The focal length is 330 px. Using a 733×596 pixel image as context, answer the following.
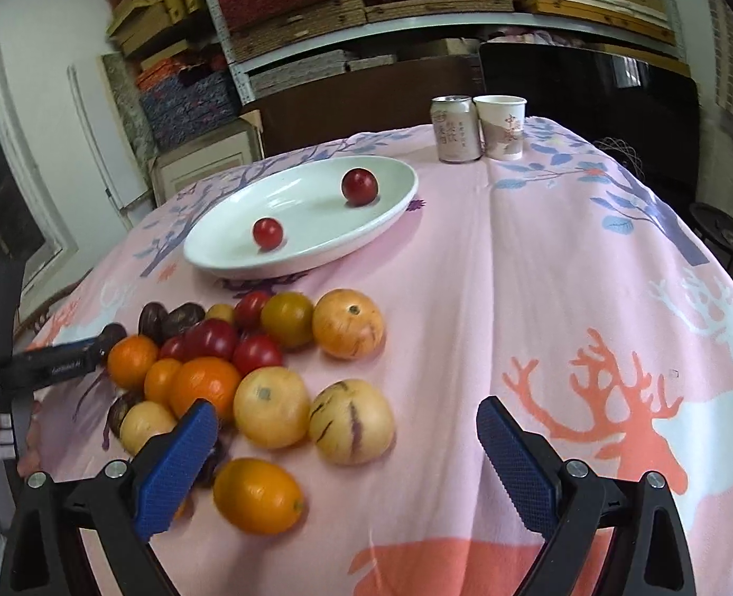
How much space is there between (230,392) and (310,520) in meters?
0.078

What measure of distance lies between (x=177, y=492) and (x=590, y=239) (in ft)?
0.955

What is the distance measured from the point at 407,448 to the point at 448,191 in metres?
0.283

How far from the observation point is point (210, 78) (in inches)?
42.66

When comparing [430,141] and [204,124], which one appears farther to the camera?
[204,124]

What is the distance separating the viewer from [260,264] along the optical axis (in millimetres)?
228

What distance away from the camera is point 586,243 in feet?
0.691

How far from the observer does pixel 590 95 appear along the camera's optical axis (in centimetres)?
75.2

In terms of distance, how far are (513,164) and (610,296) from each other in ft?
0.854

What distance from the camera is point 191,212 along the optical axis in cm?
51.5

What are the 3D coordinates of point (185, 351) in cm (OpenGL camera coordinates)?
(-11.7, -3.4, -18.7)

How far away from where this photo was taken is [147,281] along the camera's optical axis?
350mm

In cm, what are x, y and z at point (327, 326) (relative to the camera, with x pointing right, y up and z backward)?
(-2.2, -1.6, -18.0)

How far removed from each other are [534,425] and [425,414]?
0.055m

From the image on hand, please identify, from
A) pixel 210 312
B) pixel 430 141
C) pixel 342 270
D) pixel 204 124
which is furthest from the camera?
pixel 204 124

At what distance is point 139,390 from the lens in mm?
185

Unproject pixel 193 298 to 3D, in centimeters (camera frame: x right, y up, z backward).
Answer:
(-16.9, 0.1, -28.6)

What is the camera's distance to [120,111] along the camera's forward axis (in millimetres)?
1037

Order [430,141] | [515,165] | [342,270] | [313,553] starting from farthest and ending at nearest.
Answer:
[430,141], [515,165], [342,270], [313,553]

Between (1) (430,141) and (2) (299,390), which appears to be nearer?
(2) (299,390)

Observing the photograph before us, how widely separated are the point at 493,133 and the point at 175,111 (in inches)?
59.96

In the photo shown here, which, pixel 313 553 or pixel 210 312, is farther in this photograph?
pixel 210 312

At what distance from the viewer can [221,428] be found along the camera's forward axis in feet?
0.556
